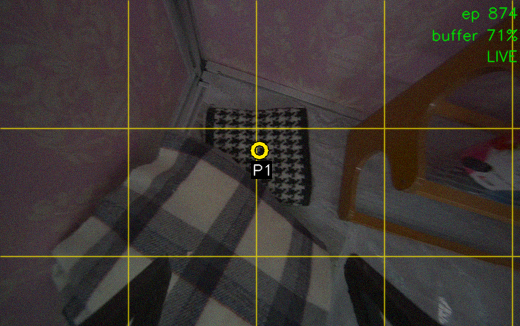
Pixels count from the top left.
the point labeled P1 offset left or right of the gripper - 0.003 m to the right
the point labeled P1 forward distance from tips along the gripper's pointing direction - 0.256 m
